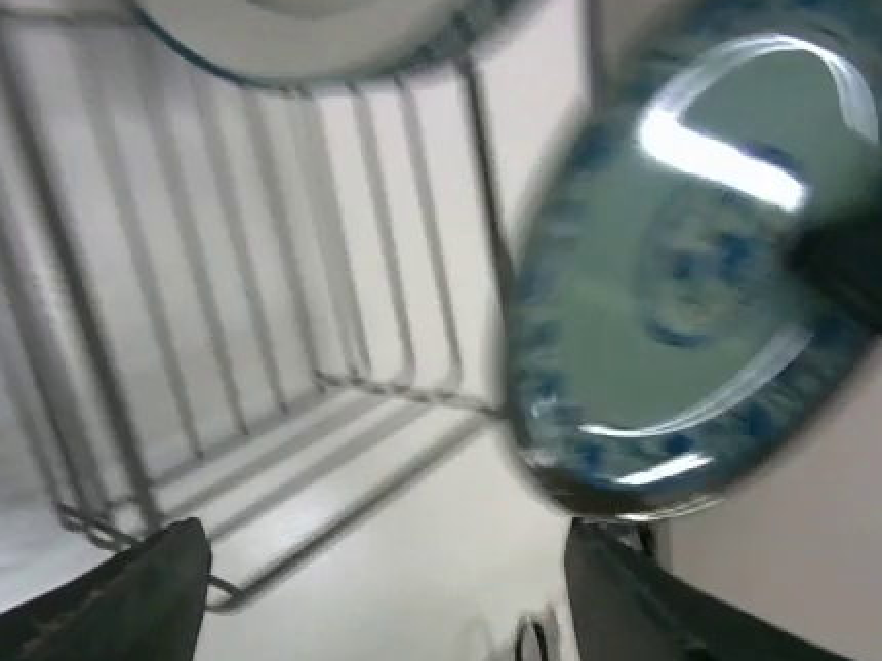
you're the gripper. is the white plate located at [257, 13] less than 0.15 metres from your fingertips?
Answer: No.
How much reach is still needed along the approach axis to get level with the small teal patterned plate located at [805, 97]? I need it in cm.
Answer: About 10.0 centimetres.
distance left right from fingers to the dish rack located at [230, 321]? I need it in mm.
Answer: Left 88 millimetres.
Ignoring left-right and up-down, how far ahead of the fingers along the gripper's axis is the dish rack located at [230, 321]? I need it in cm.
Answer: About 23.2 centimetres.
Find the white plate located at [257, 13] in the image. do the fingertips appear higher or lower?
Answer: Lower.
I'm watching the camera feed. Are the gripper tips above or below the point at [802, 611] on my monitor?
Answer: Above.
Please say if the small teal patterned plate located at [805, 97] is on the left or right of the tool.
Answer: Right.
